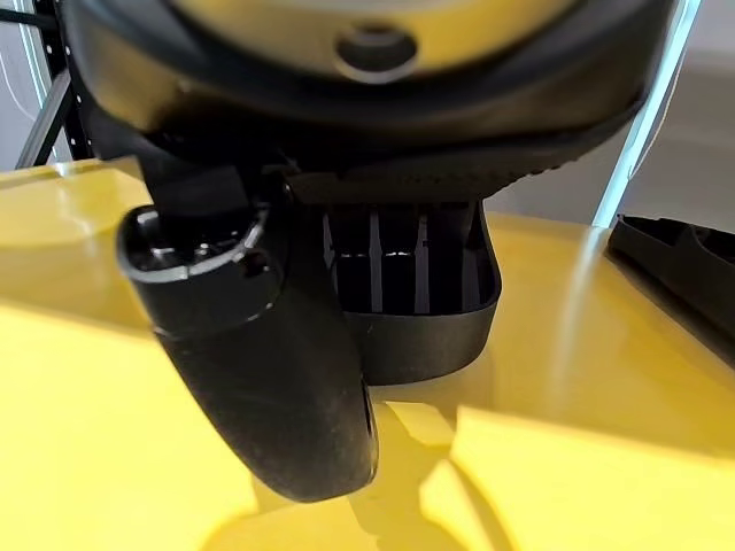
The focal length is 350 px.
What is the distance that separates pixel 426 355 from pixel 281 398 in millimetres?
94

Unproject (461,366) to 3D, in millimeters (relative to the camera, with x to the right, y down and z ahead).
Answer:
(43, 37, 160)

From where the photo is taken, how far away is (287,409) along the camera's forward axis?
0.066 metres

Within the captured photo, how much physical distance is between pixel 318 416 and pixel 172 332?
3.1cm

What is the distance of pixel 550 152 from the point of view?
55 millimetres

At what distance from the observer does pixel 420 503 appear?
0.388 feet

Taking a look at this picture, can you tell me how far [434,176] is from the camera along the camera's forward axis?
0.219 feet

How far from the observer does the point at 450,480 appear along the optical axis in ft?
0.411

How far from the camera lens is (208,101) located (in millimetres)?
52

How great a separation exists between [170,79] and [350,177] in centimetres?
3.2

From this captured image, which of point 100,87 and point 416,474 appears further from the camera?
point 416,474

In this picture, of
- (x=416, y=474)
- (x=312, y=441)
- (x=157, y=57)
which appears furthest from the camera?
(x=416, y=474)

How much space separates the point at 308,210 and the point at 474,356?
126 mm

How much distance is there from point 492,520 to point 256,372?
0.103 metres

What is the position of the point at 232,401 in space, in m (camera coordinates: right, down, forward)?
(-0.024, 0.021, 0.063)

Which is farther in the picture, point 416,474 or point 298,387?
point 416,474

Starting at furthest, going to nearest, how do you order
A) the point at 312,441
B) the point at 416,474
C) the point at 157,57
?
the point at 416,474 → the point at 312,441 → the point at 157,57

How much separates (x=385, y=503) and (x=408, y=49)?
0.413 feet

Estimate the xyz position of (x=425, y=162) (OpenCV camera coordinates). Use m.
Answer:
(0.010, -0.022, 0.060)

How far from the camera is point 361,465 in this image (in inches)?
3.22

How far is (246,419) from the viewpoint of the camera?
0.214 ft

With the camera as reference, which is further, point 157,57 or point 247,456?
point 247,456

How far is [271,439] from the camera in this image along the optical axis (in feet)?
0.224
